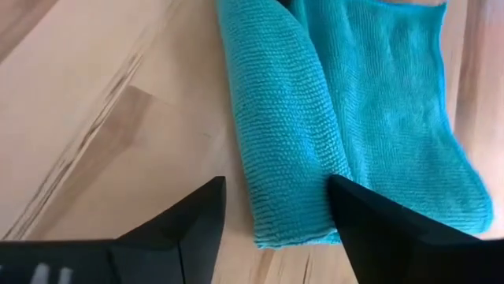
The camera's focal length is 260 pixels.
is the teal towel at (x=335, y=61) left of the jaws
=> No.
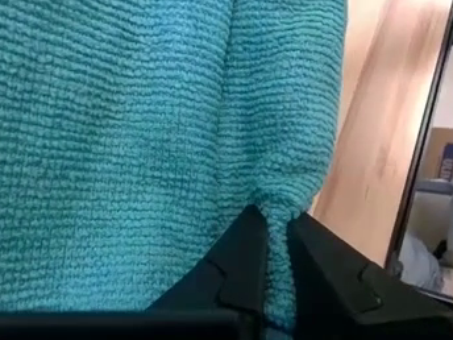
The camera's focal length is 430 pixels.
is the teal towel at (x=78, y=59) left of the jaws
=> Yes.
